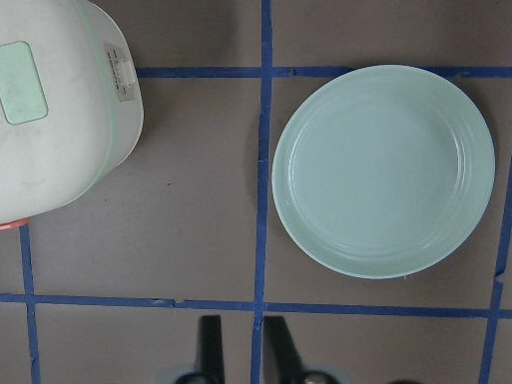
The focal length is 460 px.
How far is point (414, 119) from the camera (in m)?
0.43
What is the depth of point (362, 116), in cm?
43.0
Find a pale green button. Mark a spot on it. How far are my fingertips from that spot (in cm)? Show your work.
Where the fingertips would meet: at (241, 347), depth ≈ 16.0 cm
Pale green button: at (12, 65), depth ≈ 26.5 cm
Ahead = object depth − fingertip depth = 26.5 − 16.0 = 10.5 cm
Right of the fingertips ≈ -12.5 cm
Down from the fingertips ≈ -12.3 cm
Distance = √(ahead² + right² + down²) = √(10.5² + (-12.5)² + (-12.3)²) = 20.4 cm
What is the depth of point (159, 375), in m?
0.51
